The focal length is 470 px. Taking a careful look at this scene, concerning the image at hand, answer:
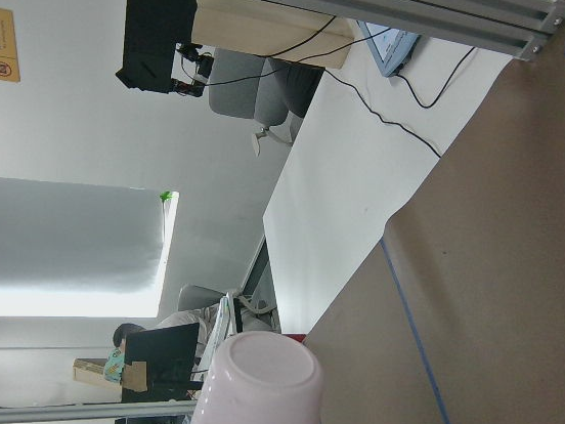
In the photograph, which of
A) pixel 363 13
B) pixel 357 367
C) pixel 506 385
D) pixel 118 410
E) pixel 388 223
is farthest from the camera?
pixel 118 410

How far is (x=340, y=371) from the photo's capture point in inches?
35.93

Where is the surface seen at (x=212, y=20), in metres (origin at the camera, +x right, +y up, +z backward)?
(-0.162, 0.440, -1.099)

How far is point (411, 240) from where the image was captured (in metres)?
0.72

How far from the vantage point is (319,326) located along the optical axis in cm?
101.7

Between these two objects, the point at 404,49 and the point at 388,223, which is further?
the point at 404,49

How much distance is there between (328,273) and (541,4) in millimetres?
855

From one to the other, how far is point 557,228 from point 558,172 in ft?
0.19

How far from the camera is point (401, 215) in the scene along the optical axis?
749 millimetres

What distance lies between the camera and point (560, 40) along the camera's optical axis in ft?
1.64

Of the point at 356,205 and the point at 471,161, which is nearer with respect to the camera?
the point at 471,161

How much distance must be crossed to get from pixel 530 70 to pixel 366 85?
0.60 metres

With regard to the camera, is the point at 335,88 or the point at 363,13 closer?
the point at 363,13

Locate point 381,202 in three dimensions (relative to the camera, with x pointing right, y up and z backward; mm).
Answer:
(210, 21, -1015)

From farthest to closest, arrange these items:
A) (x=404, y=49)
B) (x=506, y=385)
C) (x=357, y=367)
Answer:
(x=404, y=49), (x=357, y=367), (x=506, y=385)

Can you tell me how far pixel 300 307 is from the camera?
1.39 meters

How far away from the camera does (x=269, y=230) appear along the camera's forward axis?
1.71 metres

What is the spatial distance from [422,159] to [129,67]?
0.73 meters

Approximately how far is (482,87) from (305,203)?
726 mm

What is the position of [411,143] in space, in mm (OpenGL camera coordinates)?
(250, 131, -925)

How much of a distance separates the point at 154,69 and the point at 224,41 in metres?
0.19

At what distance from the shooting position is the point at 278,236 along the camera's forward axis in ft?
5.29

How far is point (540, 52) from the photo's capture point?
52.1 cm
